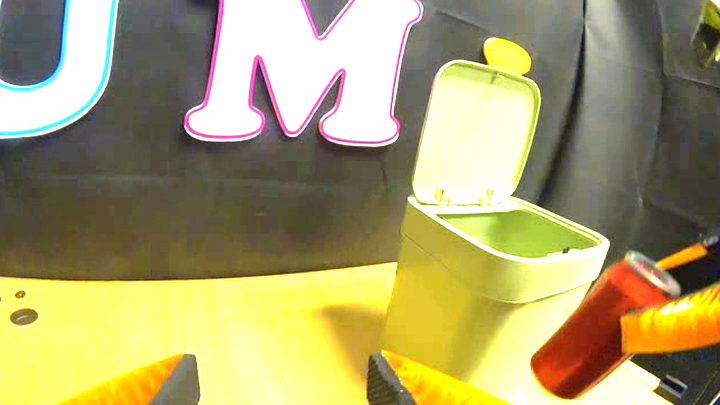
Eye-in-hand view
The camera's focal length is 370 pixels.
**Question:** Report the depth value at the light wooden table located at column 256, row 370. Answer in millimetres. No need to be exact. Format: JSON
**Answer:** {"estimate_mm": 434}

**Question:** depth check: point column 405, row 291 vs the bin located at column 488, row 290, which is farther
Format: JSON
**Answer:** {"estimate": "point column 405, row 291"}

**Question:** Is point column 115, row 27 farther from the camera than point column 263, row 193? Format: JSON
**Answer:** {"estimate": false}

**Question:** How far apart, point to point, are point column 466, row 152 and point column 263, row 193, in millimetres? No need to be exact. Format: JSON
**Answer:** {"estimate_mm": 304}

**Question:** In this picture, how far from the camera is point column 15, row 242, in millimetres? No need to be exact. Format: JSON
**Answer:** {"estimate_mm": 392}

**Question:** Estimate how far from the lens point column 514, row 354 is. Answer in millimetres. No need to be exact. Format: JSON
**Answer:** {"estimate_mm": 340}

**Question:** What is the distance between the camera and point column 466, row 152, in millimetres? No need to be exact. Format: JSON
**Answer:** {"estimate_mm": 448}

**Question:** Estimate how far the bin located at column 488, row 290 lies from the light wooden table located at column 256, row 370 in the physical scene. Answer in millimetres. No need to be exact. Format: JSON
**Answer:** {"estimate_mm": 331}

